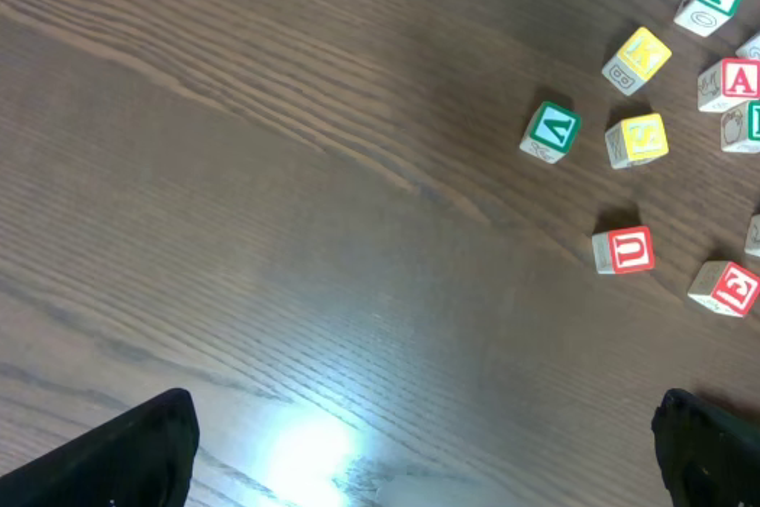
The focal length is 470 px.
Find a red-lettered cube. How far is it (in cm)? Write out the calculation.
Position in the image: (731, 78)
Edges: (730, 58), (730, 107)
Apparent size = 107 - 58 = 49 px
True size ≈ 3.5 cm
Depth = focal length · true size / apparent size = 470 · 3.5 / 49 = 33.6 cm
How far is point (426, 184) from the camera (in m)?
0.36
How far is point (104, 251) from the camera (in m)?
0.35
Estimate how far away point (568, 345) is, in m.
0.36
